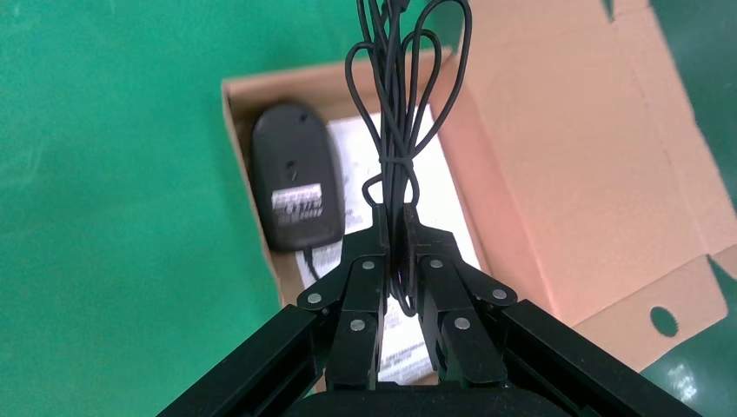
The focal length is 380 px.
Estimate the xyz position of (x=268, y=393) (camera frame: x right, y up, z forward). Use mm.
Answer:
(-23, -40, 83)

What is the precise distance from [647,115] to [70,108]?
1.424 feet

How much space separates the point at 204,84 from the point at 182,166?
66 millimetres

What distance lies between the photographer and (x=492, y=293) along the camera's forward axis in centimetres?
10.2

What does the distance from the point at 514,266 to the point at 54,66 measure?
0.346m

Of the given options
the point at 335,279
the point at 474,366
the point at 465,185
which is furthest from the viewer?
the point at 465,185

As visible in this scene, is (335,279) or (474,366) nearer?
(474,366)

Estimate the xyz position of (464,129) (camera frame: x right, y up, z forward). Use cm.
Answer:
(7.1, 6.3, 28.6)

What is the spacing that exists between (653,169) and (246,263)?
0.329 metres

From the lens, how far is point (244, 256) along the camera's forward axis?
0.878 feet

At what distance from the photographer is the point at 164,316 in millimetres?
242

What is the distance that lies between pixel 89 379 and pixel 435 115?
0.292m

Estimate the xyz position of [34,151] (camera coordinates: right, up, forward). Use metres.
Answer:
(-0.211, 0.038, 0.235)

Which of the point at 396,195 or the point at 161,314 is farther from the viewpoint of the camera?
the point at 161,314

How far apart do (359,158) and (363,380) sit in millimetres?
247

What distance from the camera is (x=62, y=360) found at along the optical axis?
0.715ft

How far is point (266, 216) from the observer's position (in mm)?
248

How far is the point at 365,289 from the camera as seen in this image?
0.105 metres

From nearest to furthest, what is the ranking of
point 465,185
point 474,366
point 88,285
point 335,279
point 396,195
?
point 474,366, point 335,279, point 396,195, point 88,285, point 465,185

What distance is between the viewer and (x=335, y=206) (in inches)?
10.20

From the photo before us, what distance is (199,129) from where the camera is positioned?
0.275 m

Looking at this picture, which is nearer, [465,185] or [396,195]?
[396,195]

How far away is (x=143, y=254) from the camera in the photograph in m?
0.245
